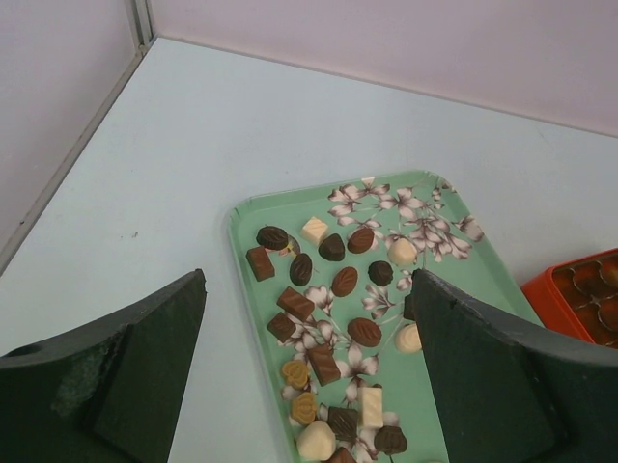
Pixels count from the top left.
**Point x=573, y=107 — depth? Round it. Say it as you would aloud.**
sixty-six centimetres

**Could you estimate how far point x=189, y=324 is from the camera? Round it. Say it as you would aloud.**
thirteen centimetres

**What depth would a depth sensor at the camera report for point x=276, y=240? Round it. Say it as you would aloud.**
forty-two centimetres

